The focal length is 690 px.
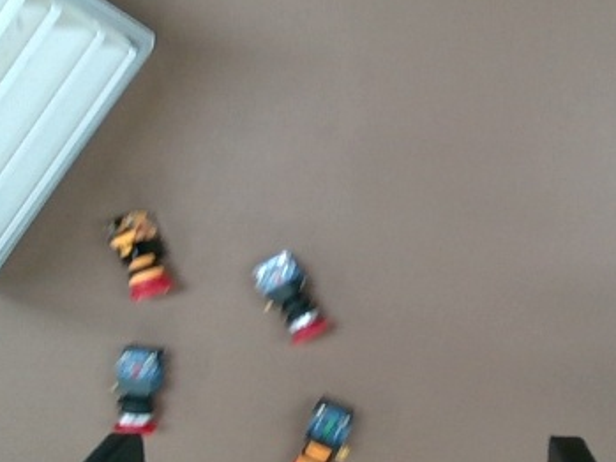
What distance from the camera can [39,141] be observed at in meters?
0.600

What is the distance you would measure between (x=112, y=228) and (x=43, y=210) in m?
0.073

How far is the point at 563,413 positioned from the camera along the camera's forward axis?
24.17 inches

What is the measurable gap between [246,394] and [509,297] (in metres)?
0.261

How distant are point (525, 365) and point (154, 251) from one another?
0.357m

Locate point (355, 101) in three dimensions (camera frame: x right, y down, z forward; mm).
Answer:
(44, -119, 624)

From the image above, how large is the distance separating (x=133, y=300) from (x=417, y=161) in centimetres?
29.5

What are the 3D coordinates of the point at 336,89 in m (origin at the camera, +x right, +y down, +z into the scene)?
(0.027, -0.130, 0.626)

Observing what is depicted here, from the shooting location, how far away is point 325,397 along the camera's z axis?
64.3 centimetres

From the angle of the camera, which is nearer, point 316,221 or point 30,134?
point 30,134

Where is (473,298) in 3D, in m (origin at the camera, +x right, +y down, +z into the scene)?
(0.153, 0.063, 0.620)

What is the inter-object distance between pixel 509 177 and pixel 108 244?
1.236 feet

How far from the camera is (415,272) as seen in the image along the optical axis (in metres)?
0.625

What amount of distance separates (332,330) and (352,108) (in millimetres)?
206

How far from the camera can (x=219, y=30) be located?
2.091 ft

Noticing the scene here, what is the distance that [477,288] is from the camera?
619mm

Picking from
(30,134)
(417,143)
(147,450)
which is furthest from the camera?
(147,450)

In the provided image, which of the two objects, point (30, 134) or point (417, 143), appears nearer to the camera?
point (30, 134)

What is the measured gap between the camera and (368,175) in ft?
2.055

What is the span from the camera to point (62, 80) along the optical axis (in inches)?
22.27

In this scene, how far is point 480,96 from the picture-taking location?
0.609 m

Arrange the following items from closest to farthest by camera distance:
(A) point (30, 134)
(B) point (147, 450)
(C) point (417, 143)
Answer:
(A) point (30, 134) → (C) point (417, 143) → (B) point (147, 450)

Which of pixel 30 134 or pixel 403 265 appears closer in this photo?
pixel 30 134
